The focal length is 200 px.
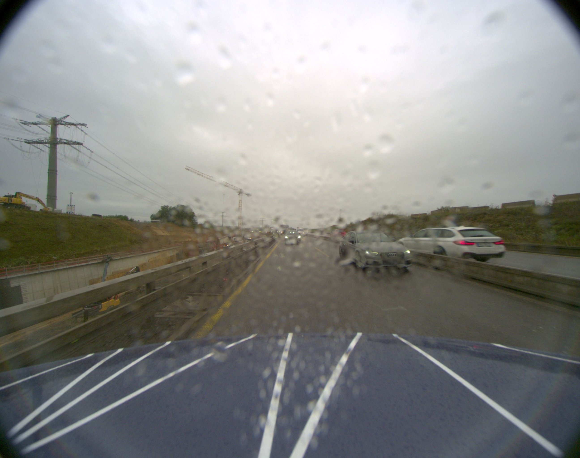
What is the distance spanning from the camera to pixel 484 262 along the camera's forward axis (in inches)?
257

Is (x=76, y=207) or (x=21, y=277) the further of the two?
(x=76, y=207)

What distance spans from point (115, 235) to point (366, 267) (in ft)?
224

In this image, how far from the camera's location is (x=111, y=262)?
4309 cm

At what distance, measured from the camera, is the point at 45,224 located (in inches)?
1653

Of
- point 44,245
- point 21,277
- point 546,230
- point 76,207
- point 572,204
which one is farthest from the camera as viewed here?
point 76,207

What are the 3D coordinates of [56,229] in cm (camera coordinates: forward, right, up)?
(4288, -4931, 43)

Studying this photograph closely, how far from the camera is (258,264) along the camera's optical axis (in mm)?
9726

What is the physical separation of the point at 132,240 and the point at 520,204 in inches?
3061

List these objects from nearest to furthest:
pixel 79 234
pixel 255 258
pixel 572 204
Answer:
pixel 255 258 → pixel 572 204 → pixel 79 234

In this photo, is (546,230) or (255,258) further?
(546,230)

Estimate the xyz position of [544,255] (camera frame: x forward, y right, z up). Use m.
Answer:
(5.82, 7.24, -0.68)

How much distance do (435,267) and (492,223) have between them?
67.7 ft

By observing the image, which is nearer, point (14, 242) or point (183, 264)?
point (14, 242)

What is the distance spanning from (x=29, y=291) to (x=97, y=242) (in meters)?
19.7

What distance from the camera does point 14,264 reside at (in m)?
30.5

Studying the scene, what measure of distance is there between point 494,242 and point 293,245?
49.7 ft

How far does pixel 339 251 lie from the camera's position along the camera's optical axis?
1027 centimetres

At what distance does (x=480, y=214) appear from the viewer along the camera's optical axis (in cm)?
2268

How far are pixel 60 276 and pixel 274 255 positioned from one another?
139ft

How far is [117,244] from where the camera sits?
50842 mm

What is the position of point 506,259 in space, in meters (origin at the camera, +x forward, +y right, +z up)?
(5.94, 6.26, -0.84)

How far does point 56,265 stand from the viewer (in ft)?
108
